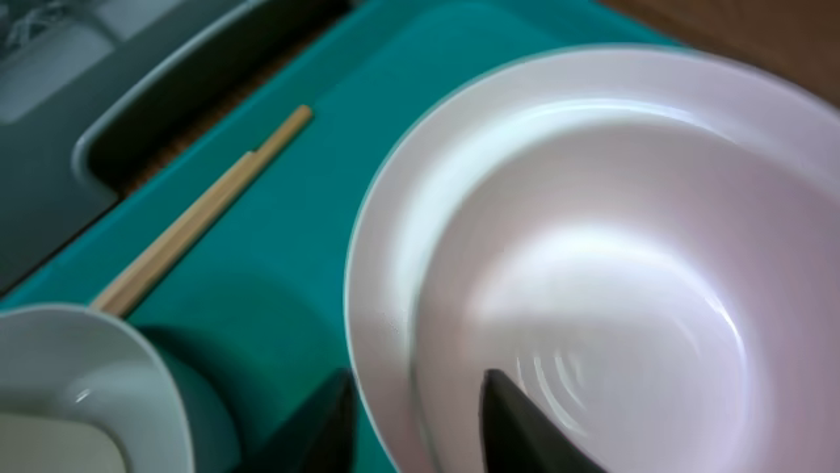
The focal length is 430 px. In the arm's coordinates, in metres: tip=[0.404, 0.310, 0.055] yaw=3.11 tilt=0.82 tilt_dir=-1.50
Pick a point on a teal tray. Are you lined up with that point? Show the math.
Teal tray: pixel (240, 310)
Going straight down, the gripper lands at: (433, 396)
Error right in the image ≈ -0.078 m
Error up in the image ≈ 0.032 m
Image right, in the arm's axes = (cos(yaw), sin(yaw)) = (cos(3.11), sin(3.11)) = (-1.000, 0.032)
Image up, in the arm's axes = (-sin(yaw), cos(yaw)) = (-0.032, -1.000)
Move = error right × image right + error up × image up = -0.078 × (-1.000, 0.032) + 0.032 × (-0.032, -1.000) = (0.077, -0.034) m
Target = tip + move = (0.404, 0.310) + (0.077, -0.034) = (0.481, 0.276) m
Length of the move = √(0.077² + (-0.034)²) = 0.084 m
Lined up (within 0.02 m)? 0.084 ≥ 0.02, so no
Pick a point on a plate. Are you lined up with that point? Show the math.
Plate: pixel (596, 248)
Going straight down, the gripper lands at: (433, 396)
Error right in the image ≈ 0.059 m
Error up in the image ≈ 0.050 m
Image right, in the arm's axes = (cos(yaw), sin(yaw)) = (cos(3.11), sin(3.11)) = (-1.000, 0.032)
Image up, in the arm's axes = (-sin(yaw), cos(yaw)) = (-0.032, -1.000)
Move = error right × image right + error up × image up = 0.059 × (-1.000, 0.032) + 0.050 × (-0.032, -1.000) = (-0.061, -0.048) m
Target = tip + move = (0.404, 0.310) + (-0.061, -0.048) = (0.343, 0.262) m
Length of the move = √((-0.061)² + (-0.048)²) = 0.078 m
Lined up (within 0.02 m)? 0.078 ≥ 0.02, so no
